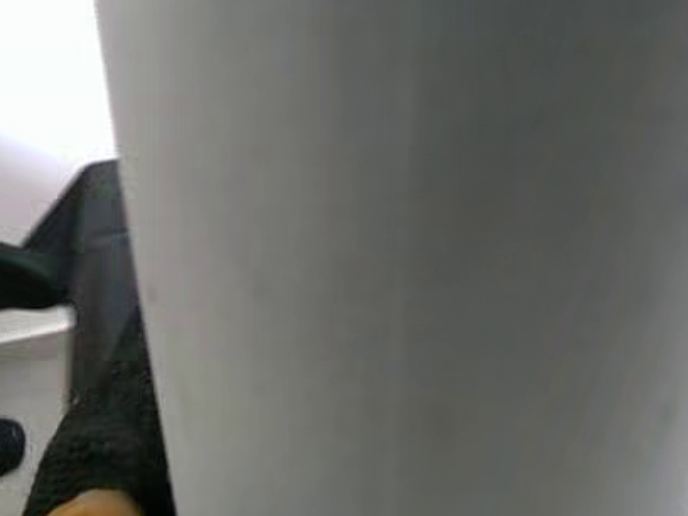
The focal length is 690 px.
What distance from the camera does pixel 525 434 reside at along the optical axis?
0.176ft

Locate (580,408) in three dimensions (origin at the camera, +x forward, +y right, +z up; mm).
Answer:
(53, 18, -11)

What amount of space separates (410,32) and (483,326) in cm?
2.1

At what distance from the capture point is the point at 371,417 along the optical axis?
53 millimetres

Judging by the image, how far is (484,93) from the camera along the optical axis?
1.63 inches

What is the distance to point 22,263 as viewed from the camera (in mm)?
237

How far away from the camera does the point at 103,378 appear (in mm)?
76

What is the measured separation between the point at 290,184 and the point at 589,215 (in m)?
0.020

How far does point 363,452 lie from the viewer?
55mm

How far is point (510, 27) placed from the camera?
0.131ft

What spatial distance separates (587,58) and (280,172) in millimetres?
20

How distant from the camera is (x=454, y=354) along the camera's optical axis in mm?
50

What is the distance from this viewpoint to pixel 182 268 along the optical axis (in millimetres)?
53

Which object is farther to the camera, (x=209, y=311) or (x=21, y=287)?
(x=21, y=287)

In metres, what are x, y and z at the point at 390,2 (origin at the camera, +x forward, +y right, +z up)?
(0.040, 0.003, 0.015)

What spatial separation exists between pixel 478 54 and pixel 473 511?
0.121 feet

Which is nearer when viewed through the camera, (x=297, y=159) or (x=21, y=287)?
(x=297, y=159)

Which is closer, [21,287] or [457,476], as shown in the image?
[457,476]

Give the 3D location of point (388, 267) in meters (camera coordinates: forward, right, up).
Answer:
(0.047, 0.003, -0.001)

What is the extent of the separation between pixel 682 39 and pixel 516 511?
0.124 feet
